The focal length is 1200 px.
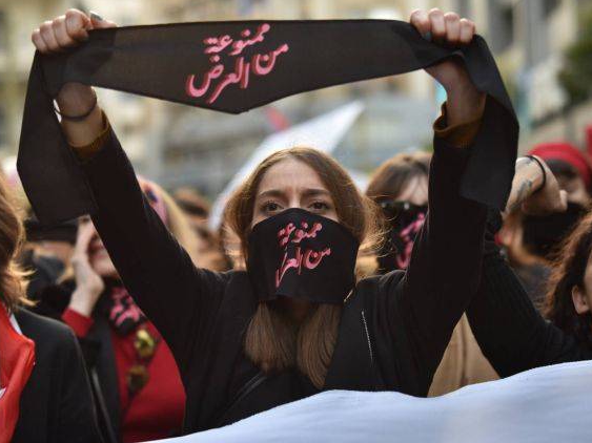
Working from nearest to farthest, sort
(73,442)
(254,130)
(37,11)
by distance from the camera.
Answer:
(73,442) → (37,11) → (254,130)

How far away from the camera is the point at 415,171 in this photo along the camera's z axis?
3849 millimetres

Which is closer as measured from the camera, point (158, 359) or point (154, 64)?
point (154, 64)

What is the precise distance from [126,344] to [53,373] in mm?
855

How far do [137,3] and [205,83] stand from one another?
68129mm

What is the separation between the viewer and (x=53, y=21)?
7.98 ft

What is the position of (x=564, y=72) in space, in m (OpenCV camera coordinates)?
(4.40, -2.44, 19.77)

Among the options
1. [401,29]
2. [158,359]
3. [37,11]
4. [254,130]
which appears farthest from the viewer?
[254,130]

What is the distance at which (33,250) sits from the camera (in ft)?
14.4

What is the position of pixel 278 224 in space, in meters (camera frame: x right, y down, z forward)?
(-0.04, 0.01, 2.65)

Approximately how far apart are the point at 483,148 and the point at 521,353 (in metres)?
0.71

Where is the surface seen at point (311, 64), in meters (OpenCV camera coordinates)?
(0.03, -0.32, 2.42)

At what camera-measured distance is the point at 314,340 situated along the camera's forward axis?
2.59m

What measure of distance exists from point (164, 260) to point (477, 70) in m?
0.80

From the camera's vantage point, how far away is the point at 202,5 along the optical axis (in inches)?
2240

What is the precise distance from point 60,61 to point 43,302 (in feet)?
5.77

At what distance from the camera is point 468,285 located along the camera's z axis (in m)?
2.49

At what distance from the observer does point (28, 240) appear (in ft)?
14.5

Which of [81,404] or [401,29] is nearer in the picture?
[401,29]

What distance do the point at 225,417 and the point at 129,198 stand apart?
20.0 inches

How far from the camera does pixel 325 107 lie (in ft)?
160

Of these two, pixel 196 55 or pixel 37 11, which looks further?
pixel 37 11

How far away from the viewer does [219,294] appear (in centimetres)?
271
